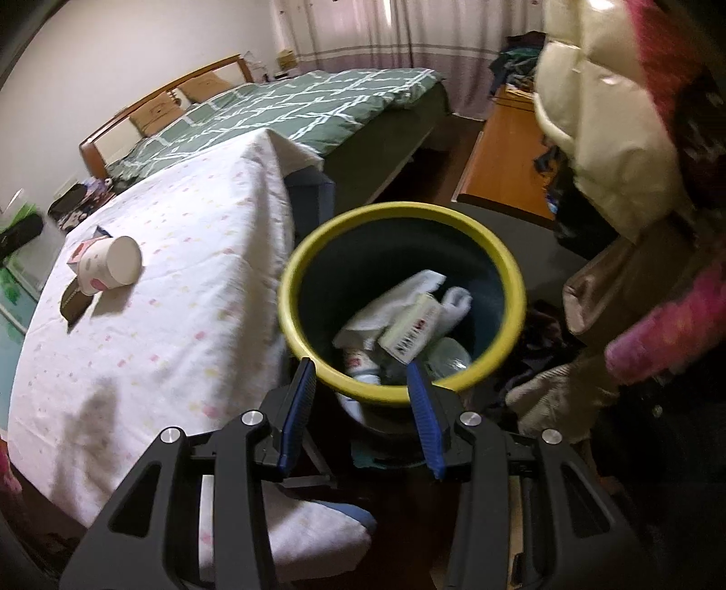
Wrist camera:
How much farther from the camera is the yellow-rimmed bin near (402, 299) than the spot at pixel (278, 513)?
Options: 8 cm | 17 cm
17 cm
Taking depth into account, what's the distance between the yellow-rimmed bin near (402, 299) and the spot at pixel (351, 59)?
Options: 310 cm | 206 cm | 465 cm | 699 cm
310 cm
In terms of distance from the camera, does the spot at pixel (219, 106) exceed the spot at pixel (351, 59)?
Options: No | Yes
No
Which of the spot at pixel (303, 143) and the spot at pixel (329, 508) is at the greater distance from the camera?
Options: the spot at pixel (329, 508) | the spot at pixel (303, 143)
the spot at pixel (303, 143)
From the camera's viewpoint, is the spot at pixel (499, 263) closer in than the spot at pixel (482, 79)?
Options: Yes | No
Yes
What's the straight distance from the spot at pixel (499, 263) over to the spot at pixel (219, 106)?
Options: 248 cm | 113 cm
248 cm
